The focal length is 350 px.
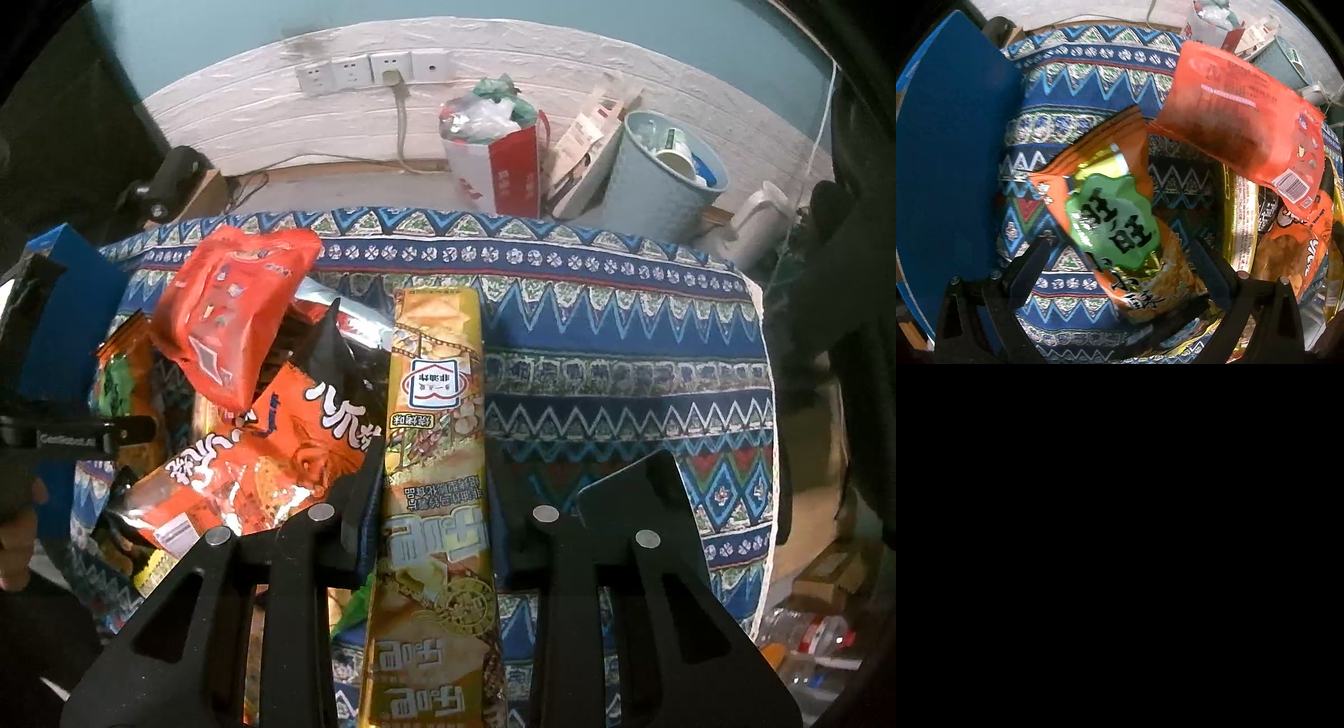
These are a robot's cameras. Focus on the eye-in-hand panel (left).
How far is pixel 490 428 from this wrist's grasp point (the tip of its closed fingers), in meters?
0.089

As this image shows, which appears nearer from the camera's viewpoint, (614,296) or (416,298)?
(416,298)

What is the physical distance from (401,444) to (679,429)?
0.646 ft

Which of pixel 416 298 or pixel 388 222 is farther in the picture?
pixel 388 222

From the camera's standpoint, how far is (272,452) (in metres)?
0.129

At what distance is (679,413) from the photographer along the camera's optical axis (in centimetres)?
19.2

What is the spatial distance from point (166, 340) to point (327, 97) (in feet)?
2.376

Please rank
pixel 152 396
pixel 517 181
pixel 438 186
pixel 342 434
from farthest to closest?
pixel 438 186 > pixel 517 181 > pixel 152 396 > pixel 342 434

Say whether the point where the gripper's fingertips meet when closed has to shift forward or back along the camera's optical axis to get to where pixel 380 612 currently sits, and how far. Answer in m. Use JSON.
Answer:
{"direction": "back", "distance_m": 0.054}

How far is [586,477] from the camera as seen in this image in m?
0.194

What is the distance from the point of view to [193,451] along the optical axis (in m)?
0.124

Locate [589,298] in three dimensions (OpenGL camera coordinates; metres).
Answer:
(0.107, 0.044, -0.219)

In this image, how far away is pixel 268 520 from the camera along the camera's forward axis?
0.114m

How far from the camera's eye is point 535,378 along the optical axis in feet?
0.711

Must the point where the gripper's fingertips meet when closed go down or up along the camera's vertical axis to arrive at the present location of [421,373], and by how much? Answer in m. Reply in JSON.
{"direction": "up", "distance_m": 0.032}

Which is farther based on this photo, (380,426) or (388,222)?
(388,222)

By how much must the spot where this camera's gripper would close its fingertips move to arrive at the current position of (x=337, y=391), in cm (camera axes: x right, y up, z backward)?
(-4.1, 2.4, -0.9)

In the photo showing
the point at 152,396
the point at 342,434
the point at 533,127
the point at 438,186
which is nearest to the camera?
the point at 342,434

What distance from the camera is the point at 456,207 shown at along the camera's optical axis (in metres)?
0.738

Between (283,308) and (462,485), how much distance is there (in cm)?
12.2

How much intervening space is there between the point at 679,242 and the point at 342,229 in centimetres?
70.5

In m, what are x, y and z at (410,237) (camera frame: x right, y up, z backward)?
(-0.017, 0.089, -0.236)

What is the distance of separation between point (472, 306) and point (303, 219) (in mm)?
184

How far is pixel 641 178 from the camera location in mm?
476

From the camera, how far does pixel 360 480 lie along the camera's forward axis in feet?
0.297

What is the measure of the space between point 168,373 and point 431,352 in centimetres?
24.2

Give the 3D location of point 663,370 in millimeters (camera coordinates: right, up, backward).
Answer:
(162, -5, -206)
